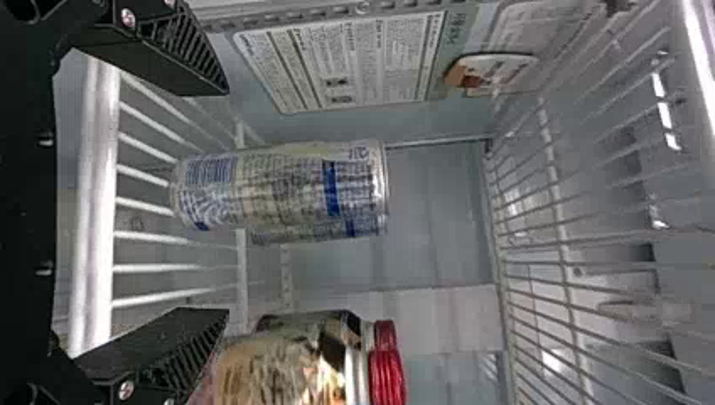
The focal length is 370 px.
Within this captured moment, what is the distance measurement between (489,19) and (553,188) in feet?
0.507

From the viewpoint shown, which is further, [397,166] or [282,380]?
[397,166]

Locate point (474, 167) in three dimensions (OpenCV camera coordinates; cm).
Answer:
(15.2, -4.5, 50.0)

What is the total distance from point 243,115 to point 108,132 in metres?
0.192

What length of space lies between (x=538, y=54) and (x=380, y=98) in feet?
0.453

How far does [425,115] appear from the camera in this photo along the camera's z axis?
0.398m

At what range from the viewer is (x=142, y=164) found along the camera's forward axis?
0.483 meters

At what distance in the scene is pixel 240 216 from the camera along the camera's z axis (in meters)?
0.226

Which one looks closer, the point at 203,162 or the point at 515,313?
the point at 203,162

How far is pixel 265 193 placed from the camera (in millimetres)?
221

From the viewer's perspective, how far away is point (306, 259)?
502 millimetres

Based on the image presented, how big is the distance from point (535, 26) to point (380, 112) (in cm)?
16.5

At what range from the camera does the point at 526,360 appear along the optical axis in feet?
1.371

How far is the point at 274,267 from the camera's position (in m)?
0.467

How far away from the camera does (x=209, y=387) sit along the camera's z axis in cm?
18.7

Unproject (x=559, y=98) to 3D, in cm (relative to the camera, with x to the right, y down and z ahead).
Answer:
(16.3, -8.5, 30.3)

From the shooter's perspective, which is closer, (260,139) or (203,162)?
(203,162)

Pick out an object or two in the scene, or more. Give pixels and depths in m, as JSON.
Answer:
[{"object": "label sheet", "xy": [346, 68], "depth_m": 0.289}]
